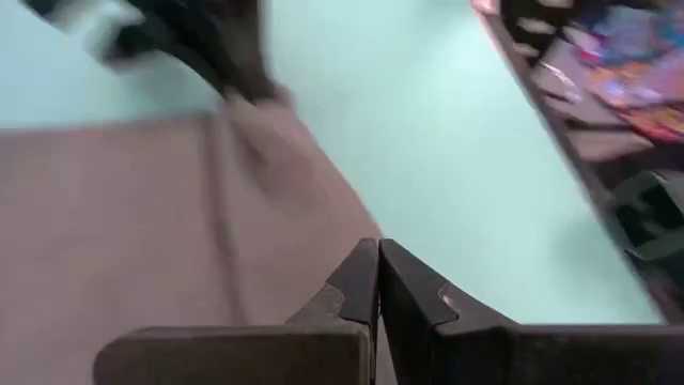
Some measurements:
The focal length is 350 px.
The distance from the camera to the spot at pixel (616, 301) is 21.2 centimetres.
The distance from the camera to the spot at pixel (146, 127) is 23.0 centimetres.
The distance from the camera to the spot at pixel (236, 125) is 22.8 centimetres.
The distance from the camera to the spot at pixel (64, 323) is 16.0 centimetres.
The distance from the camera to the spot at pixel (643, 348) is 3.5 centimetres.
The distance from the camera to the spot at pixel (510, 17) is 54.3 centimetres.
